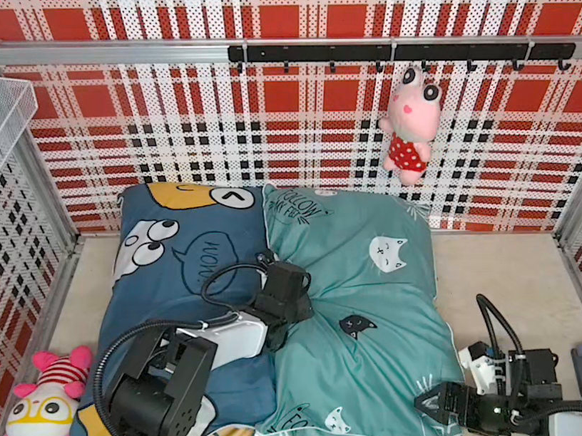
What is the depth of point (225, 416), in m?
0.864
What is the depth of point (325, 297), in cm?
104.5
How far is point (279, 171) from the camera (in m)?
1.171
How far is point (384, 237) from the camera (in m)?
1.101
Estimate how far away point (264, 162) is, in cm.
114.7
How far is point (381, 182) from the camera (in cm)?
119.8
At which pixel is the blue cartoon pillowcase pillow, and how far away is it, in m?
(184, 251), 0.997 m
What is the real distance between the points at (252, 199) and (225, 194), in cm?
6.4
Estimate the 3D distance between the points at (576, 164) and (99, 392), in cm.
106.8
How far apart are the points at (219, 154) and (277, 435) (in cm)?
60.7
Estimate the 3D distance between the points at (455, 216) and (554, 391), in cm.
61.0
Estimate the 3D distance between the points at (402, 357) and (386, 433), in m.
0.133
